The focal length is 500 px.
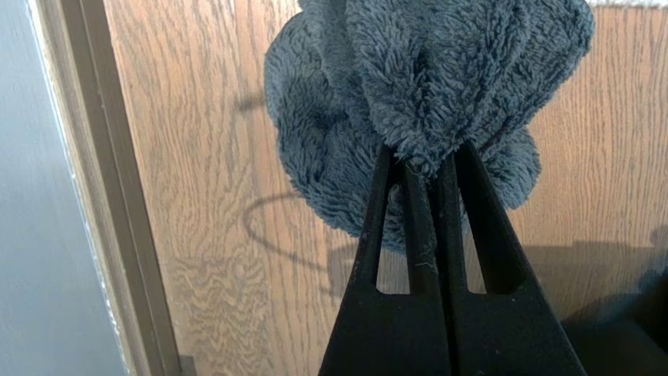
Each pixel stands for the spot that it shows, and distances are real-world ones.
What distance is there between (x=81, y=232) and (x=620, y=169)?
51.9cm

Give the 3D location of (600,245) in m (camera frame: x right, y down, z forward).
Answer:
(0.291, 0.063, 0.520)

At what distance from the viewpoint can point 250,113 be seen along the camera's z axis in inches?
19.52

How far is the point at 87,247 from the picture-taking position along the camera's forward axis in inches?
19.15

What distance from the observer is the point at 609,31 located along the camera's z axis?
1.388ft

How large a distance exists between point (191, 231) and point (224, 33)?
0.722ft

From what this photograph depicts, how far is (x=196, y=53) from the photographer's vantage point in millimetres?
474

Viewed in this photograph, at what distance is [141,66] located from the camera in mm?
484

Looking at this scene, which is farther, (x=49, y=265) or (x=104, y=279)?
(x=104, y=279)

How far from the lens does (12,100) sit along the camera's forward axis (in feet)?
1.262

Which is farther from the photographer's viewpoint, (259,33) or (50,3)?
(259,33)

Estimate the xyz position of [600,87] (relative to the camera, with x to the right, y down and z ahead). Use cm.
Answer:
(25.2, -9.5, 44.6)

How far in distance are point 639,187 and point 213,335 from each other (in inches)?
20.16

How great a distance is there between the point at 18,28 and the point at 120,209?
0.188 metres

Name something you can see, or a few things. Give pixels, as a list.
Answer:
- dark grey fluffy cloth [428,54]

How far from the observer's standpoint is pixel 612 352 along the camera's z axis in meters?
0.464

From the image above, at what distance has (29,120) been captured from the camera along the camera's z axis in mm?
401
